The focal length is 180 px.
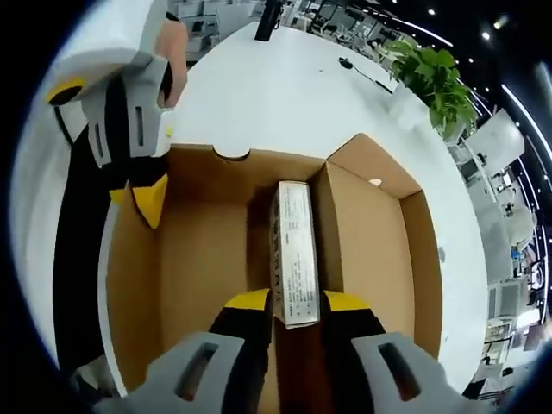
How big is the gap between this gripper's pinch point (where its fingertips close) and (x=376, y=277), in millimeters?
63

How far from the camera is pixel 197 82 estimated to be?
0.919 feet

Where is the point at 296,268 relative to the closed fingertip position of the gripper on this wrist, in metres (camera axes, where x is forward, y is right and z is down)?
(0.001, -0.006, -0.013)

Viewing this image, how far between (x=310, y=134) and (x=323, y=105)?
0.422 ft

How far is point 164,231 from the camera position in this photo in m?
0.163

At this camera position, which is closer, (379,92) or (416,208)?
(416,208)

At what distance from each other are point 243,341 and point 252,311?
2.3 centimetres

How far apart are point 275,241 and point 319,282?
50mm

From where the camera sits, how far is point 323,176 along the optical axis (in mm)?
146

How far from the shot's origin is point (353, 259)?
124 millimetres

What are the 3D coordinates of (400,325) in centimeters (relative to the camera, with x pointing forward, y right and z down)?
(14.2, 12.1, 12.5)

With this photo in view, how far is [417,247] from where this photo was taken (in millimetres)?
190

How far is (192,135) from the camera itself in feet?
0.737

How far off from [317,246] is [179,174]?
0.134 metres

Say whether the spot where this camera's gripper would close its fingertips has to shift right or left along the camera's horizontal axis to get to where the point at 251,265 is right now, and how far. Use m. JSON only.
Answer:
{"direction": "left", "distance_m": 0.051}

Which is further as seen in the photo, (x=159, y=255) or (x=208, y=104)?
(x=208, y=104)

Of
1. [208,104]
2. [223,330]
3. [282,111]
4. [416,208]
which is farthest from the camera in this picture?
[282,111]

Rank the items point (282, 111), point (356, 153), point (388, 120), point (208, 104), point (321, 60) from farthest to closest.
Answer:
point (321, 60) → point (388, 120) → point (282, 111) → point (208, 104) → point (356, 153)

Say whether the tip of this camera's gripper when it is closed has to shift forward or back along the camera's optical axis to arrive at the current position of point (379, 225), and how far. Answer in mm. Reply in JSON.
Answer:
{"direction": "forward", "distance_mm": 35}

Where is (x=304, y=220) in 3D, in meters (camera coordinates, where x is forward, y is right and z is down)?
(0.146, 0.013, 0.007)

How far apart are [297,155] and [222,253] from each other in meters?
0.122

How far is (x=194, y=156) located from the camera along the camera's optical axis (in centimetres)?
12.3

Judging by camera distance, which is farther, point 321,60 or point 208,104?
point 321,60

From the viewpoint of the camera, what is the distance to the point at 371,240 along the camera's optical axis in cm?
14.6

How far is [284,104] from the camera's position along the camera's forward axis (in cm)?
31.6

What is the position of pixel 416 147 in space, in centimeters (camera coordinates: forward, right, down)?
(46.3, 41.4, -20.9)

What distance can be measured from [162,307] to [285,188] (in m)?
0.173
